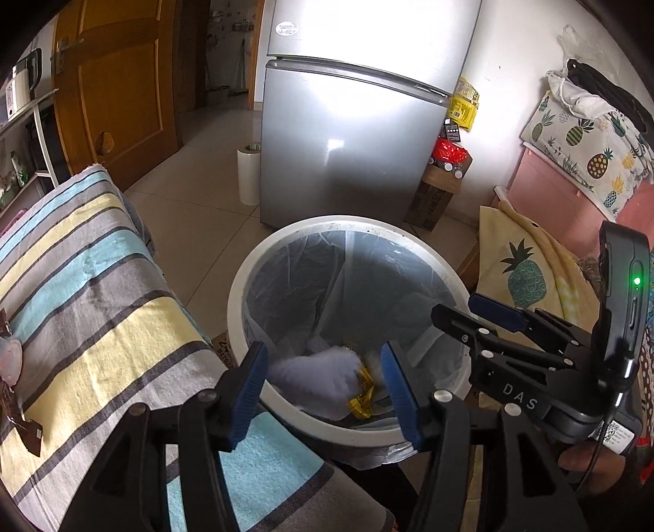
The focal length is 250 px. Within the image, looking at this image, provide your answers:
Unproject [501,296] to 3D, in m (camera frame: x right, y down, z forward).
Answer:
(0.374, 0.032, 0.431)

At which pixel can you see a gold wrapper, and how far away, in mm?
(362, 399), 313 mm

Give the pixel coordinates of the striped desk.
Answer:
[94,295]

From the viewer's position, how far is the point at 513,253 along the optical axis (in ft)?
1.43

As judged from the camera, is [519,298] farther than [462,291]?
Yes

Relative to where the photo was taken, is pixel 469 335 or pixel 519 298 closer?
pixel 469 335

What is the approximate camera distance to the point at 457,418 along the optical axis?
0.06 m

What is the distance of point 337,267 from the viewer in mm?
327

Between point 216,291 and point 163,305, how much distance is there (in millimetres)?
634

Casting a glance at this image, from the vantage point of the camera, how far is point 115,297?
0.14 meters

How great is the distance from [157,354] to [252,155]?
886mm

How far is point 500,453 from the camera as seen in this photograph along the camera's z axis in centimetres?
4.6

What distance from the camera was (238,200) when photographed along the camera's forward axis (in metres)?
1.03

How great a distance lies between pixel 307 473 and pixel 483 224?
2.181 ft

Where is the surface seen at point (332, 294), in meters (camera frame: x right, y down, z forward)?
(0.012, 0.018, 0.349)

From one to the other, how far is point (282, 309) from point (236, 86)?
11.711ft

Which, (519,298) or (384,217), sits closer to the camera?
(519,298)

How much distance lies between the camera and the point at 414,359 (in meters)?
0.29

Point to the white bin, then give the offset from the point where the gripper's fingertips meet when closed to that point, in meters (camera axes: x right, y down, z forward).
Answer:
(425, 262), offset (0.121, -0.057, 0.149)

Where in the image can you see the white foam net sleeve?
[327, 377]

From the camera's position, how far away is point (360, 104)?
495 millimetres
